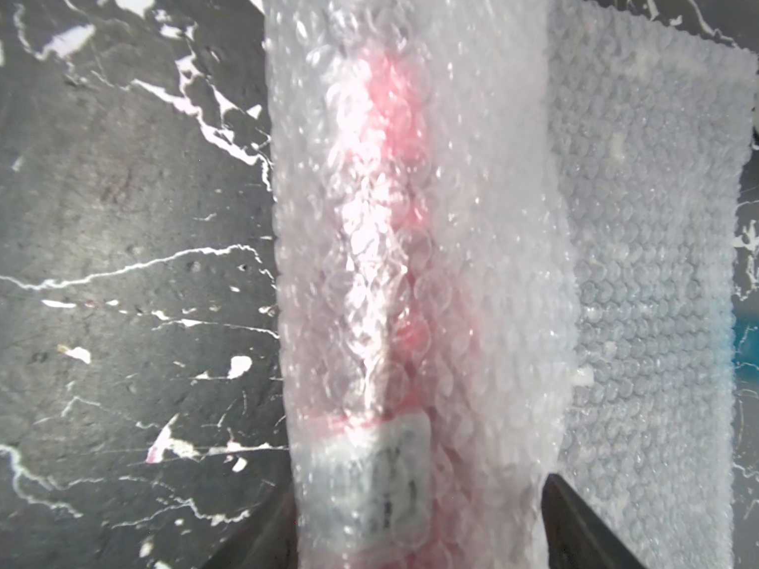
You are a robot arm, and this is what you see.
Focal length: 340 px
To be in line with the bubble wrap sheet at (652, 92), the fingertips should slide 0.121 metres right.
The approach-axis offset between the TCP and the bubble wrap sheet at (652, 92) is 0.146 metres.
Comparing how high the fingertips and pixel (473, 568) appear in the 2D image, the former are higher.
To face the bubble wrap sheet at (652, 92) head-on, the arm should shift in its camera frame up.
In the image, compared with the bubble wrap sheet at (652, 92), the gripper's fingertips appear lower.
